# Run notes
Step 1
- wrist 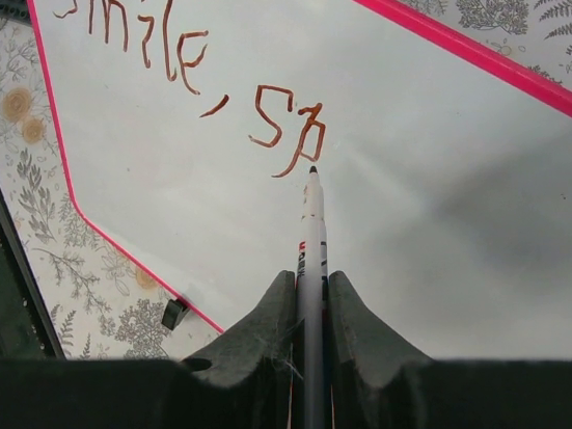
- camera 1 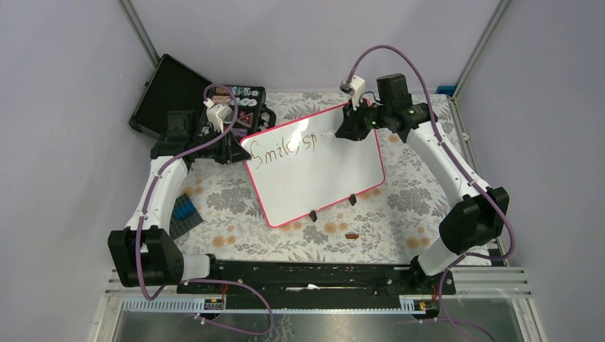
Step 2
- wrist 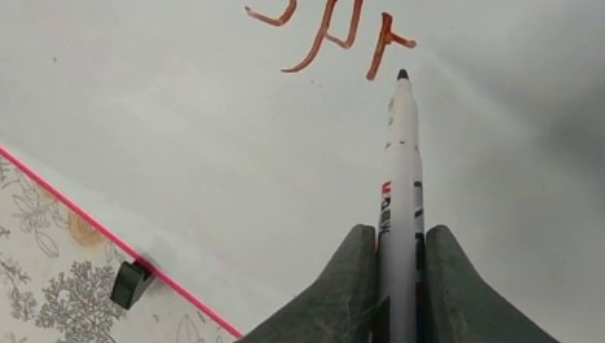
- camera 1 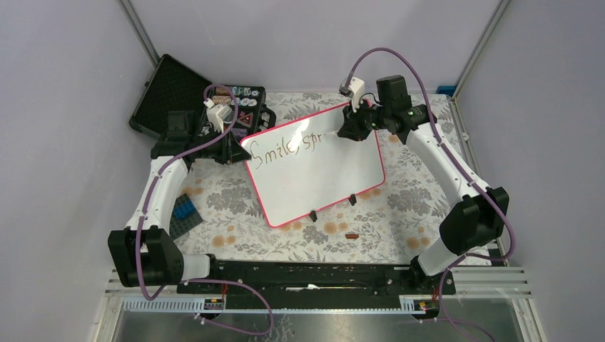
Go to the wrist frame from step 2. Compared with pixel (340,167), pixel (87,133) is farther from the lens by 9.4 centimeters.
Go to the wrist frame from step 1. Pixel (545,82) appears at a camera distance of 14.3 centimeters.
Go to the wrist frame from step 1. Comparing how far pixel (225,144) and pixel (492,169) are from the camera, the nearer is pixel (492,169).
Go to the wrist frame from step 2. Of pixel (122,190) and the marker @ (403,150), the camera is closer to the marker @ (403,150).
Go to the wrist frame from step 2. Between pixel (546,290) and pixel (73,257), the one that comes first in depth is pixel (546,290).
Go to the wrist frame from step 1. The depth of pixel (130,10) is 24.4 centimeters.
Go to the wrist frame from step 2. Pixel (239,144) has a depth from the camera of 27.8 centimeters.
